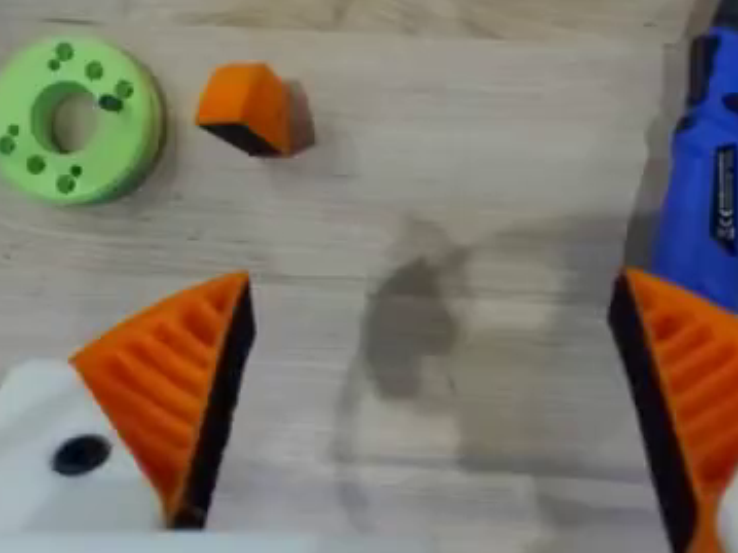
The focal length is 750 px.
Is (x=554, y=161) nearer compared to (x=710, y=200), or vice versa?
(x=710, y=200)

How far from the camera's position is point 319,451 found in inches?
15.82

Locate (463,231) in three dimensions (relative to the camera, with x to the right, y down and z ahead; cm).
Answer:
(5.0, -2.4, 39.2)

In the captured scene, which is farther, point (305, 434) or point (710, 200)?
point (305, 434)

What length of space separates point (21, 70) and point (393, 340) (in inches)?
9.43

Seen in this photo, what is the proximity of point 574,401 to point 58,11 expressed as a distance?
0.349m

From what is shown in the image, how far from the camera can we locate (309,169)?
40.3 cm

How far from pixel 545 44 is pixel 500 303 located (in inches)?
5.44

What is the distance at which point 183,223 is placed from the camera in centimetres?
41.2

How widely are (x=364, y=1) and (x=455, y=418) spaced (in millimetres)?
227

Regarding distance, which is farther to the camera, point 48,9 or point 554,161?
point 48,9

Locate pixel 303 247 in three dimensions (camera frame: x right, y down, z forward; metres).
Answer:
(-0.034, -0.015, 0.403)

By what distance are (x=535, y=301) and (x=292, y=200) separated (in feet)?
0.455

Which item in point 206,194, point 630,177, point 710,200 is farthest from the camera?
point 206,194

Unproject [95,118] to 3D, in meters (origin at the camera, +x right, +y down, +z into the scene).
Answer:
(-0.146, -0.086, 0.414)

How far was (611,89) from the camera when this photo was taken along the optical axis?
382 mm

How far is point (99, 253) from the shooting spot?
418mm

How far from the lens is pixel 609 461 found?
0.382 m

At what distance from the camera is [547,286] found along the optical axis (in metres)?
0.386

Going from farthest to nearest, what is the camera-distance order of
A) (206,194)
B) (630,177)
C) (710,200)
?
(206,194), (630,177), (710,200)

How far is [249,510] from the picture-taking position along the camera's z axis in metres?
0.407

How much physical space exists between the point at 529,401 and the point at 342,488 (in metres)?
0.108

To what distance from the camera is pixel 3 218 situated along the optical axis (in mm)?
426
